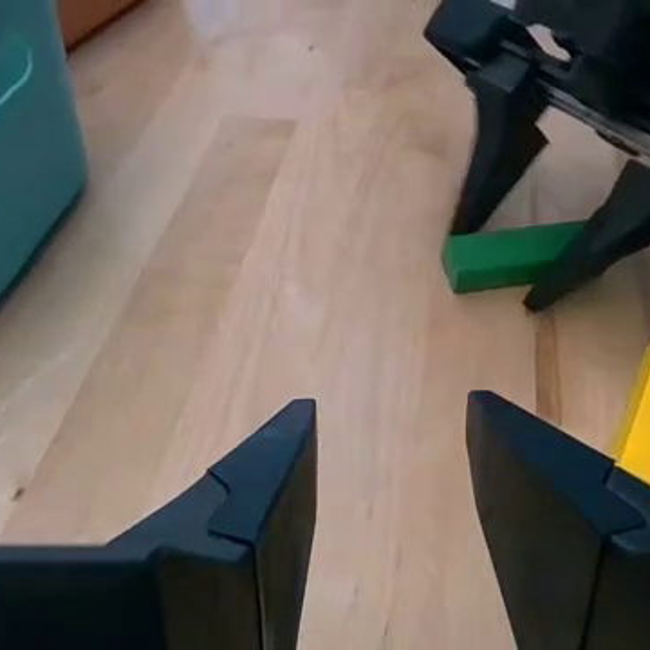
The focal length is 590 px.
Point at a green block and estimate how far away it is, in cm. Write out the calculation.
Pixel: (501, 259)
Endpoints: (512, 230), (519, 284)
Size in pixels = sqrt((519 - 512)**2 + (284 - 230)**2) = 54 px
Real size ~ 2.6 cm
Distance from the camera = focal length * real size / size in pixels = 590 * 2.6 / 54 = 28.4 cm
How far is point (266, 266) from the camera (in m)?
0.286
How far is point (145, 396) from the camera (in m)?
0.240
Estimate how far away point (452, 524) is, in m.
0.204
